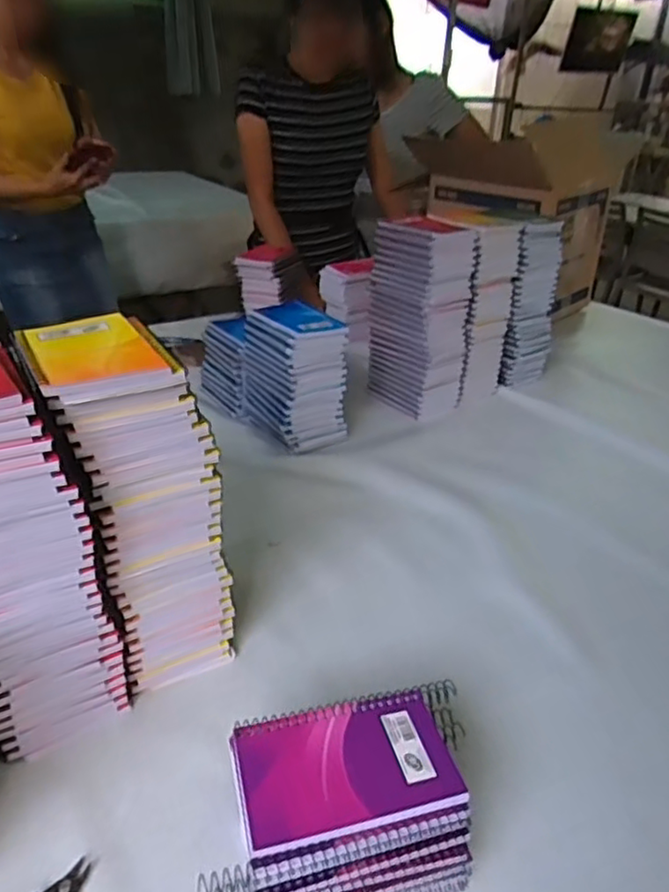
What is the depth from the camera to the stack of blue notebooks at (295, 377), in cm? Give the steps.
Edges: (295, 302), (295, 452)
Real size across the line of sight ≈ 21.4 cm
Size in pixels = 452 − 302 = 150 px
Focal length ≈ 640 px
Depth = focal length × real size / size in pixels = 640 × 21.4 / 150 = 91.3 cm
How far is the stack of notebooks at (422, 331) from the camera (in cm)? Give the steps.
Edges: (428, 218), (411, 417)
Real size across the line of sight ≈ 31.7 cm
Size in pixels = √((428 − 411)² + (417 − 218)²) = 200 px
Depth = focal length × real size / size in pixels = 640 × 31.7 / 200 = 101.4 cm
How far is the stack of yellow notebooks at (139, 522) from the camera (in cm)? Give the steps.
Edges: (90, 319), (210, 668)
Real size across the line of sight ≈ 30.1 cm
Size in pixels = √((210 − 90)² + (668 − 319)²) = 369 px
Depth = focal length × real size / size in pixels = 640 × 30.1 / 369 = 52.2 cm
